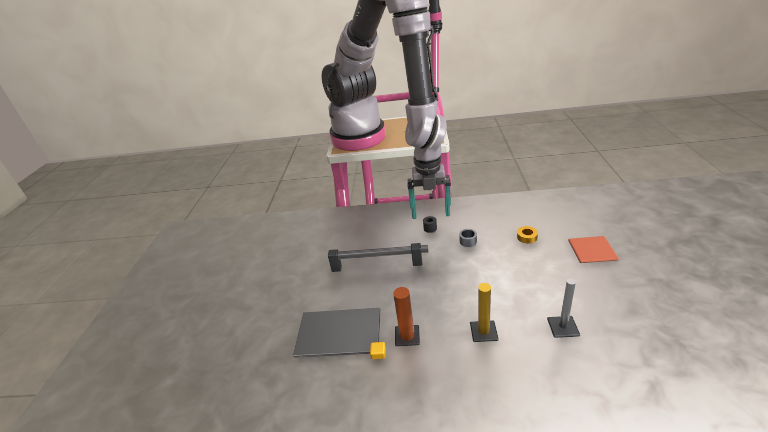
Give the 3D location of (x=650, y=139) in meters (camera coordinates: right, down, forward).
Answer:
(1.983, -0.569, 3.169)

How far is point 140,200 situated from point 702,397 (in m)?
3.63

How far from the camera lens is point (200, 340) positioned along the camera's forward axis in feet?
3.16

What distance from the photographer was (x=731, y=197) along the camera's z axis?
1.15m

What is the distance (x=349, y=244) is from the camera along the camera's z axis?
1186 millimetres

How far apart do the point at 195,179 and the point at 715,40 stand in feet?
14.46

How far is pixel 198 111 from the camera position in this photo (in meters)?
3.93

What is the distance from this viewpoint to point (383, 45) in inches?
139.87

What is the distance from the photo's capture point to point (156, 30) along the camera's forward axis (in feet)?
11.60

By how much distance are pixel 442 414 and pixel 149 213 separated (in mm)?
3072

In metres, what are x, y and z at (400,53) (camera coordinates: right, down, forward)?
(0.139, -1.368, 3.586)

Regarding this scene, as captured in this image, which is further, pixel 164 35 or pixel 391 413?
pixel 164 35

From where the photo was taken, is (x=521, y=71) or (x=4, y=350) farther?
(x=521, y=71)

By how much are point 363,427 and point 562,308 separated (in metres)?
0.44

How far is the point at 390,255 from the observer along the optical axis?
1067 millimetres

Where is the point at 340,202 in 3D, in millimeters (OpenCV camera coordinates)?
(-143, -44, 1403)

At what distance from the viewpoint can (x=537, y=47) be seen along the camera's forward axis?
352.7 cm

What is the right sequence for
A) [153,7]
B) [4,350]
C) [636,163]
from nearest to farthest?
[4,350] → [636,163] → [153,7]

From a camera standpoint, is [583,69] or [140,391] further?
[583,69]

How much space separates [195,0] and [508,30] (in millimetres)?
2524

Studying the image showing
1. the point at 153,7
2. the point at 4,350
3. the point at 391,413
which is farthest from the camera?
the point at 153,7

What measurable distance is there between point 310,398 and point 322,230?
541mm

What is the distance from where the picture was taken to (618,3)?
3323 mm
